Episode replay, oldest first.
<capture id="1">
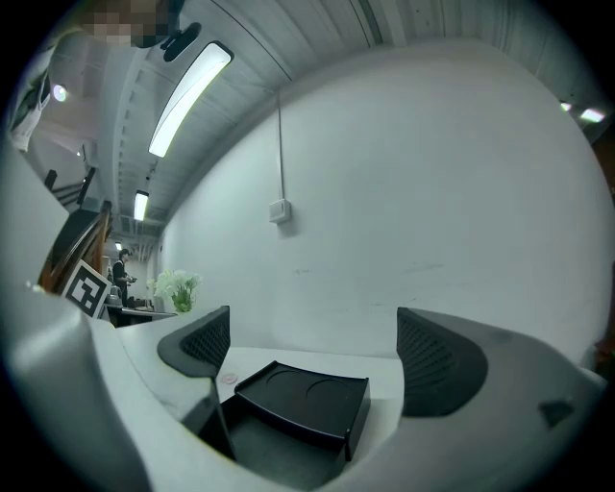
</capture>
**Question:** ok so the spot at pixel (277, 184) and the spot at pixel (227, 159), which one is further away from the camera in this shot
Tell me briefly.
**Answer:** The spot at pixel (227, 159) is farther.

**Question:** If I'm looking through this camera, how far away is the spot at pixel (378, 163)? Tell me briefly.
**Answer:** 469 mm from the camera.

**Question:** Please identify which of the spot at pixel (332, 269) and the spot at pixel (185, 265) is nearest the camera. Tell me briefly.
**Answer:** The spot at pixel (332, 269) sits closer.

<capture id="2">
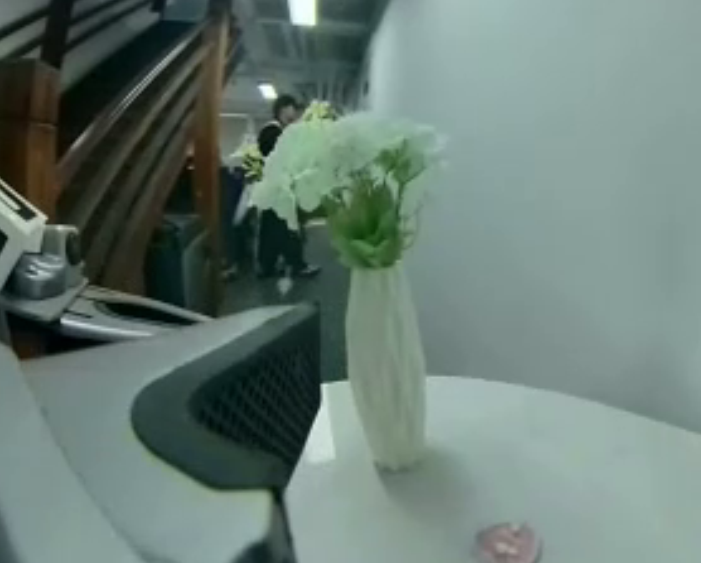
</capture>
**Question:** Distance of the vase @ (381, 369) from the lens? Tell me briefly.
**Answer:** It's about 384 mm away.

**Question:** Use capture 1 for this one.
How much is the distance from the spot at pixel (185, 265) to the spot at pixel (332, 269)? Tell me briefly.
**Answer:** Roughly 1749 mm in a straight line.

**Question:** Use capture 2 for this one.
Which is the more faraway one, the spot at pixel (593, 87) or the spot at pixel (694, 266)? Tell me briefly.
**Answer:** The spot at pixel (593, 87) is the farther one.

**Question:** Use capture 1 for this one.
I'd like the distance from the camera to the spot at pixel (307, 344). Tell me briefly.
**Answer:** About 513 mm from the camera.

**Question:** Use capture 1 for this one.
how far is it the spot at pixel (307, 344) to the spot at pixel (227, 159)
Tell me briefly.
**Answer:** Just about 1512 mm.

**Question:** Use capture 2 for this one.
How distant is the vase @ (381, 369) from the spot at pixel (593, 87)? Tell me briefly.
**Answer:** Roughly 486 mm in a straight line.

